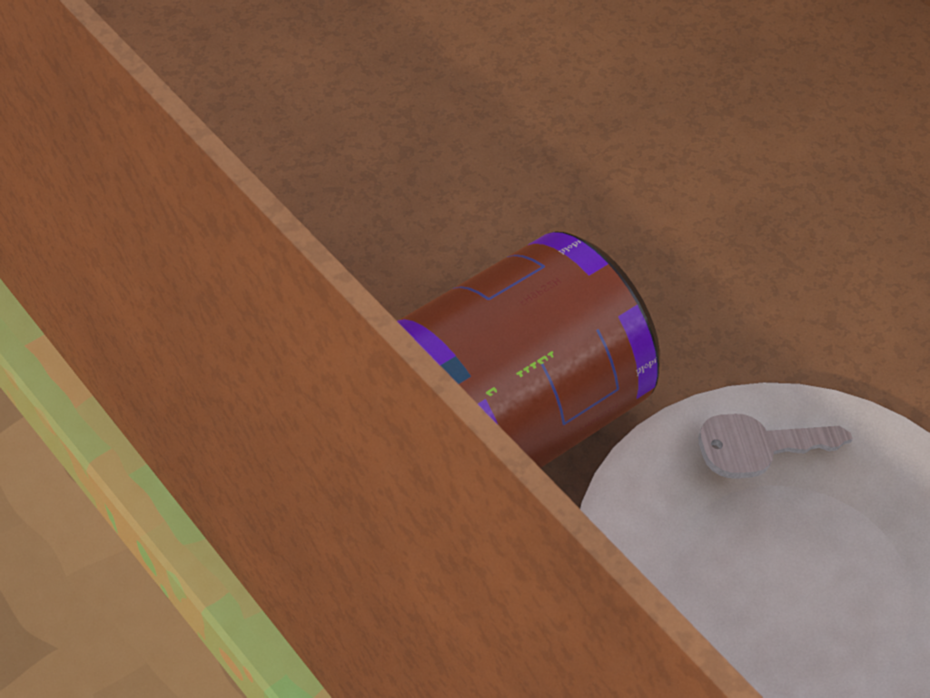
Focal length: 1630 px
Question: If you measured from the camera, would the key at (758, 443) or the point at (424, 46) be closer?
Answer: The key at (758, 443).

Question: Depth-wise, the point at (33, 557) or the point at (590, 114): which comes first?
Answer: The point at (590, 114).

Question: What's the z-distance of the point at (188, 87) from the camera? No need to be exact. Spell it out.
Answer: Sixty-eight centimetres.

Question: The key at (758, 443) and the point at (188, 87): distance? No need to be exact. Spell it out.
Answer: Twenty-nine centimetres.

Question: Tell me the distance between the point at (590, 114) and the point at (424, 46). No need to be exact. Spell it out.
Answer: Eight centimetres.

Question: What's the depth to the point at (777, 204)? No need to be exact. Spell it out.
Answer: Sixty-four centimetres.

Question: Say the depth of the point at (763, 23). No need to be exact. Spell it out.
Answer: Seventy-one centimetres.

